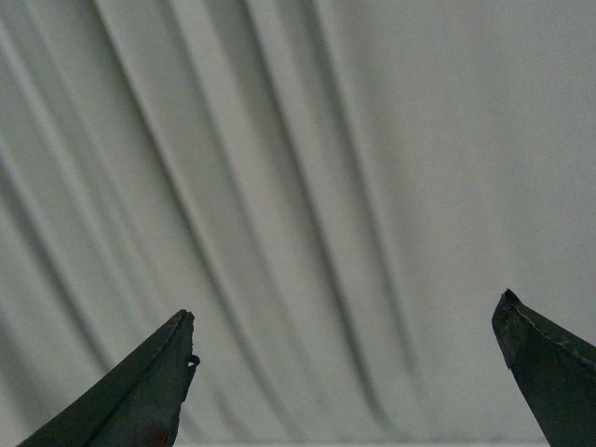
Estimate how far from the lens the spot at (114, 431) is. Measure in inches. Leave out the unit.
2.6
Kindly provide the distance between the spot at (104, 248) and the spot at (114, 431). Measure in inches. Leave out the unit.
19.4
What's the spatial distance between the spot at (406, 355) and the spot at (92, 241)? Measure in inches. Leave out the unit.
17.5
Find the distance between the spot at (406, 355) and the camera. Measure in inches. Leave out the unit.
18.5
Report the depth value at the spot at (104, 248). Measure in inches. Leave out the unit.
19.7
Determine the distance from the spot at (97, 426) to the spot at (314, 318). Measure in inches. Leave out the unit.
17.7
